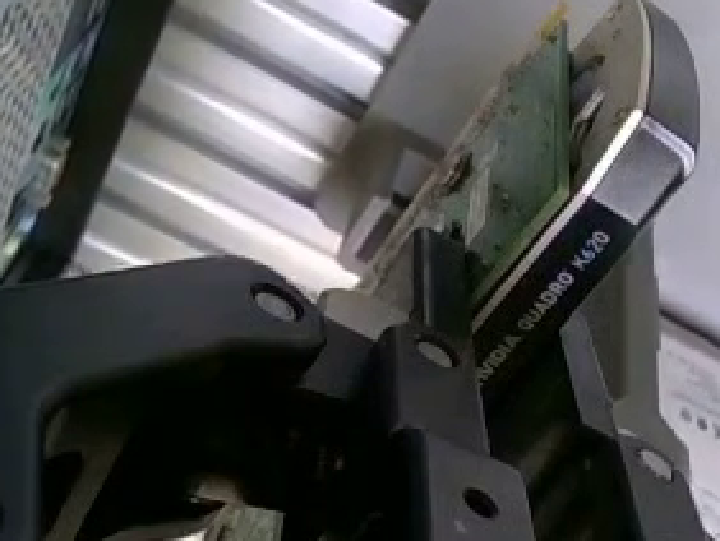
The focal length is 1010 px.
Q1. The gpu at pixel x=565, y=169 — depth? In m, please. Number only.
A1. 0.129

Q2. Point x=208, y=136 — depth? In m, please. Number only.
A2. 0.339

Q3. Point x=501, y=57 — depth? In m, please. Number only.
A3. 0.296

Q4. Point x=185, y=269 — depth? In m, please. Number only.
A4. 0.106

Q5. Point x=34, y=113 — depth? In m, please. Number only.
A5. 0.269

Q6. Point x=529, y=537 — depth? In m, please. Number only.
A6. 0.087

